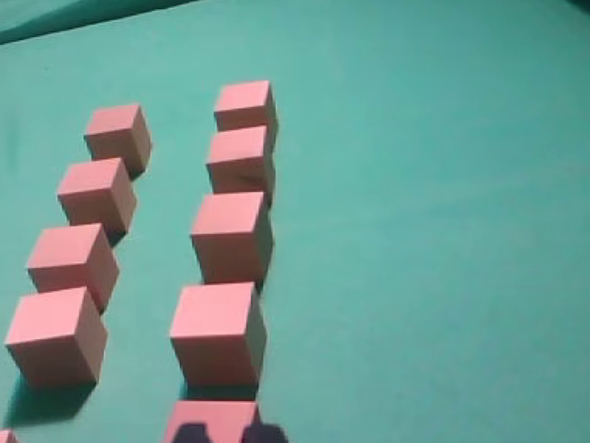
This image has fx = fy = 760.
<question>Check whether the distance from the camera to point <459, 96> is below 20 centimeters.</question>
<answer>no</answer>
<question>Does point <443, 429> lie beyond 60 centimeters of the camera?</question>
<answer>no</answer>
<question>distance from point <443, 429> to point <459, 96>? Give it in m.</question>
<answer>about 0.228 meters</answer>
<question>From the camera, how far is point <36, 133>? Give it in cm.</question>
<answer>about 50.8 centimeters</answer>
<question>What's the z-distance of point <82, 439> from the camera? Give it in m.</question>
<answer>about 0.279 meters</answer>
